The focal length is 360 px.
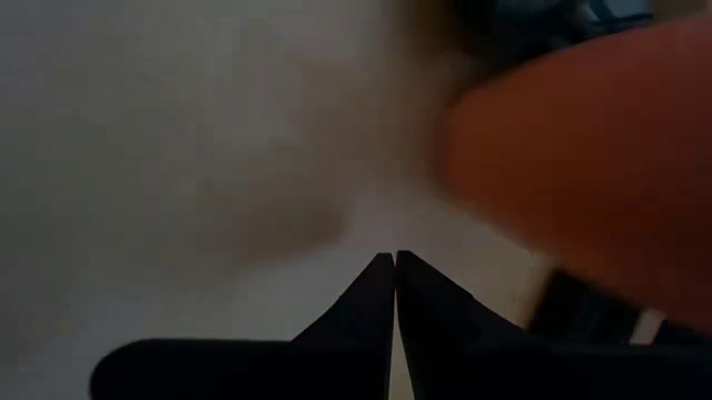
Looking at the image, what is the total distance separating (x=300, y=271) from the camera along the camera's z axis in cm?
11.7

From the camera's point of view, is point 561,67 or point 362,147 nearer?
point 561,67

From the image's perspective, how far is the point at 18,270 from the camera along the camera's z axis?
81mm

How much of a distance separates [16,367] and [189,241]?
0.152ft

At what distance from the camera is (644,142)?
7.3cm

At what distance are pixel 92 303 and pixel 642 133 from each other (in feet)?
0.432

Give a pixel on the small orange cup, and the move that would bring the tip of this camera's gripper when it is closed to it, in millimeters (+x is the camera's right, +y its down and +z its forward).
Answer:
[579, 177], offset (41, -24, -25)

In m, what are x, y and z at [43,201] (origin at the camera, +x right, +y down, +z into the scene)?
(-0.071, 0.000, 0.081)

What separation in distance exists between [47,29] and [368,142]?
0.084 m

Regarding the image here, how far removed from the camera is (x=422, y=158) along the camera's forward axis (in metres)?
0.133

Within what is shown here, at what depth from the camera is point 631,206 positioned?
0.076 m

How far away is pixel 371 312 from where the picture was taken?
6.6 cm

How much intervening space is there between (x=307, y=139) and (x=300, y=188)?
1.5cm

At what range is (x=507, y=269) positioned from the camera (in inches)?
6.77

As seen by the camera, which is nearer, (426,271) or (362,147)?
(426,271)

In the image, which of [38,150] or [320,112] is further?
[320,112]

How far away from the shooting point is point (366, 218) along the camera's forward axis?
0.412 feet

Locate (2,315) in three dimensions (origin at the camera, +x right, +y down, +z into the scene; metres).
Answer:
(-0.081, 0.026, 0.081)
